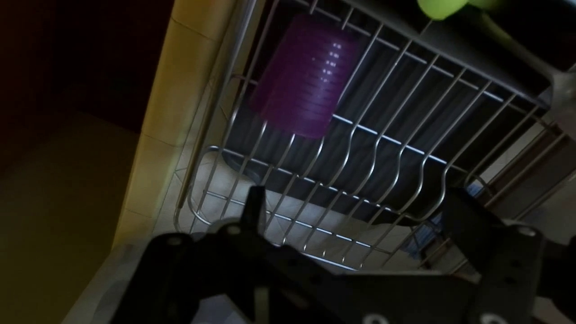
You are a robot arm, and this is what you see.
How far does pixel (55,177) lie from the point of view of this shot?
a) 1157 mm b) 668 mm
a

Depth estimate for the dark dish rack at (400,144), please.
a) 255 mm b) 766 mm c) 367 mm d) 530 mm
c

distance from camera to the purple cup at (305,79)?
a) 546 mm b) 293 mm
b

What's the z-distance of pixel (193,128) from the camera?
a) 641 mm b) 418 mm
b

Can you measure the purple cup at (305,79) to the dark dish rack at (400,144)?
a) 83 mm b) 142 mm
b

Work out how far pixel (197,26) is from the camera's viewpoint.
a) 549 mm b) 209 mm c) 129 mm d) 338 mm
d

